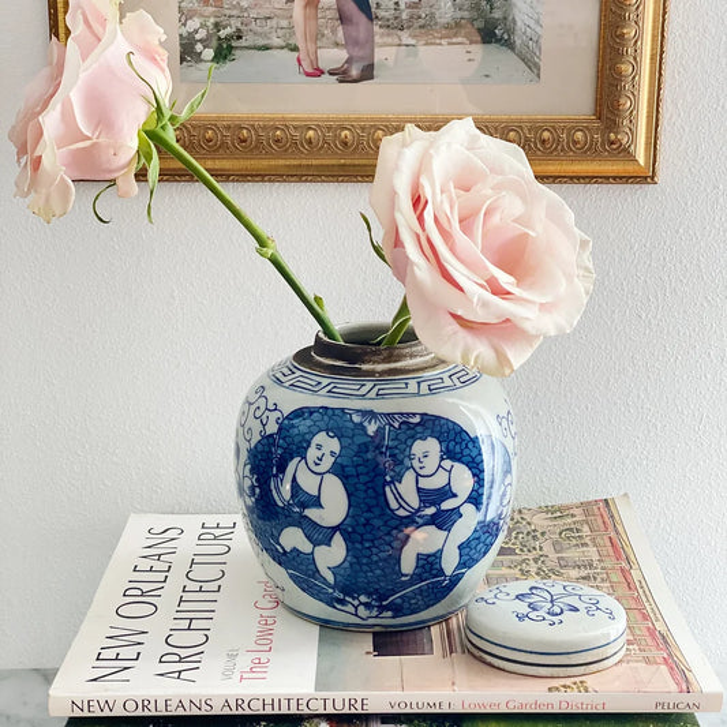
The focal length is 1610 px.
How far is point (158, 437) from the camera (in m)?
0.922
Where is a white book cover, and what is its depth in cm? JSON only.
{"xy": [295, 664], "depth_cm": 73.2}
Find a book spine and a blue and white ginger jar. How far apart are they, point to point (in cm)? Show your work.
Book spine: at (366, 703), depth: about 71.1 cm
Blue and white ginger jar: at (375, 482), depth: about 71.3 cm
Difference in the image plane: about 9.7 cm
Depth difference = 71.3 - 71.1 = 0.2 cm
Total distance = sqrt(difference in the image plane^2 + depth difference^2) = sqrt(9.7^2 + 0.2^2) = 9.7 cm
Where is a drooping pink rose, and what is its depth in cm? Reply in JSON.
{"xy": [478, 244], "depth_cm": 67.3}
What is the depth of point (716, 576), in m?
0.939
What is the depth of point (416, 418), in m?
0.716
